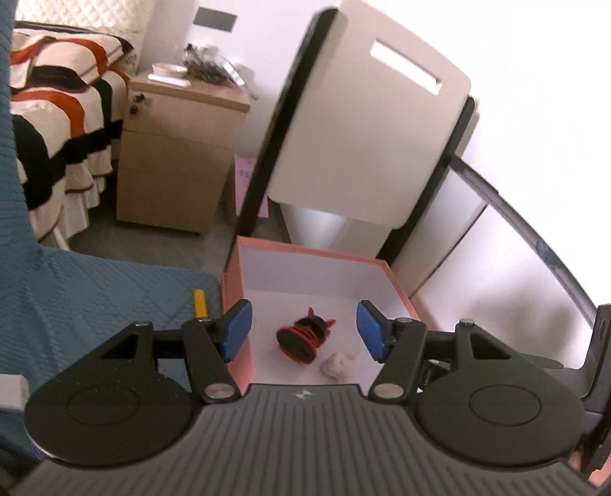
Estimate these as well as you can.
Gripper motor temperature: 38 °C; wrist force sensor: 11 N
(1) What's the camera depth reading for the pink box at x=394, y=285? Reply in plain English.
Solution: That's 52.8 centimeters.
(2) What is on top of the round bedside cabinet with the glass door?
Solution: The cabinet is boxy with a plain wooden-looking front, and it has a white bowl and some clutter on top.
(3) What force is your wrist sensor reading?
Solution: 11 N
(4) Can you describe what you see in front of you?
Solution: Your black gripper with blue fingertips is over an open pink-sided box with a white inside holding a red and black item and a small pale one, with a blue quilted surface, a bedside cabinet and a striped bed beyond.
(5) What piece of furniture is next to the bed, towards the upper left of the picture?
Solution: A light-brown bedside cabinet.
(6) need distance the pink box at x=394, y=285 to the point at x=375, y=161
Reply in plain English.
Solution: Roughly 23.8 centimeters.
